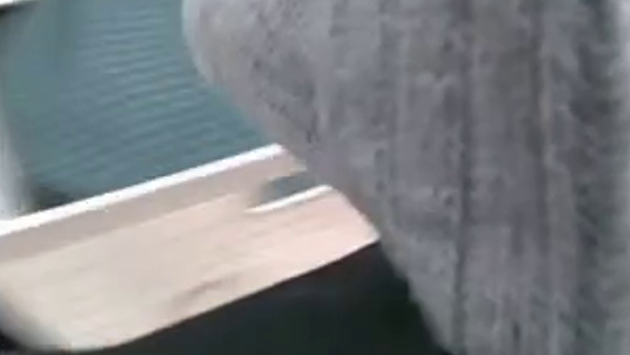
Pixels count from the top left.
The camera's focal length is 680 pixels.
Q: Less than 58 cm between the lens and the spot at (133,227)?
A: yep
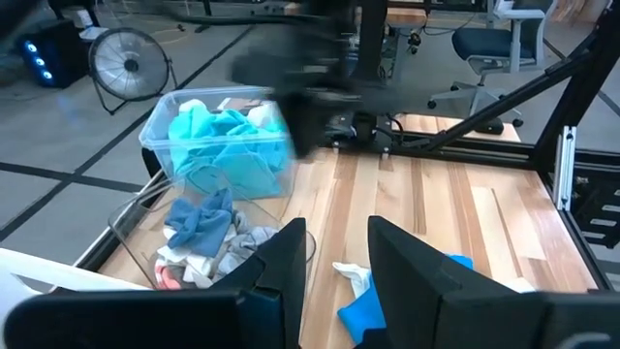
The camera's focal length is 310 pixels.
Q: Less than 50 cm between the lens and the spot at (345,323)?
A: yep
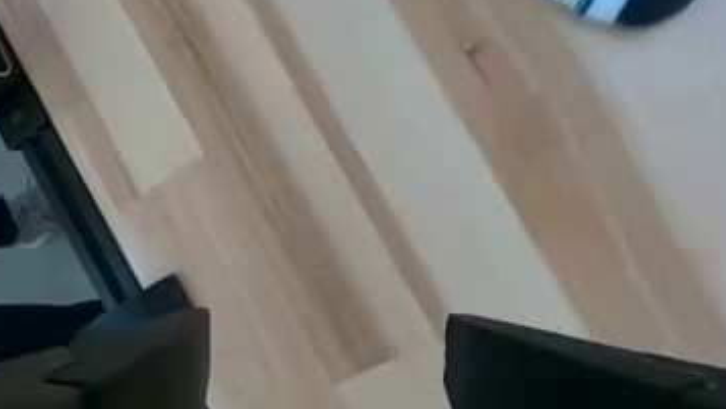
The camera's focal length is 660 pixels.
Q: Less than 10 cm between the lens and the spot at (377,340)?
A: nope
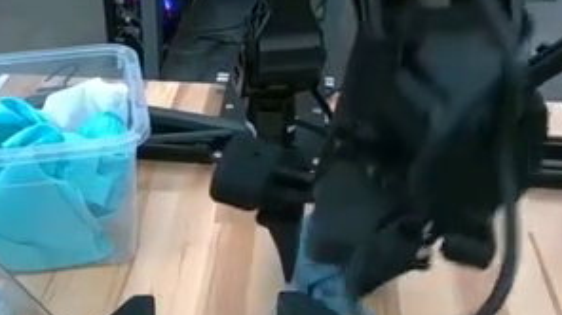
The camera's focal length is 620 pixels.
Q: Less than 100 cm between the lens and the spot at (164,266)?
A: yep
